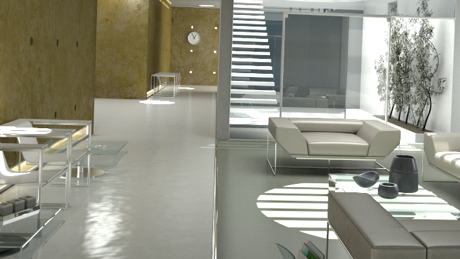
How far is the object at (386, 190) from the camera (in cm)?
496.2
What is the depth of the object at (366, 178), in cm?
533.9
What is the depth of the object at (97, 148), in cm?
628.6
